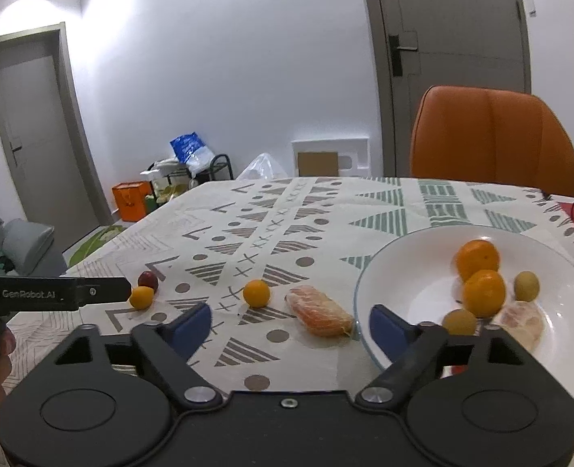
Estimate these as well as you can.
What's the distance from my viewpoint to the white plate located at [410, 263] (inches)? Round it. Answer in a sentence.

The white plate located at [410, 263] sits 10 in from the camera.

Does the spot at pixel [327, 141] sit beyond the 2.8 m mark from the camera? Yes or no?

No

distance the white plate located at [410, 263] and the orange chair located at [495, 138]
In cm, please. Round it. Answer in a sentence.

The distance of the white plate located at [410, 263] from the orange chair located at [495, 138] is about 60 cm.

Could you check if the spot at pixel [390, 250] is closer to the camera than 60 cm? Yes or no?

Yes

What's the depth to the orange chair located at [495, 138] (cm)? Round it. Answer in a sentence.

The distance between the lens and the orange chair located at [495, 138] is 59 cm.

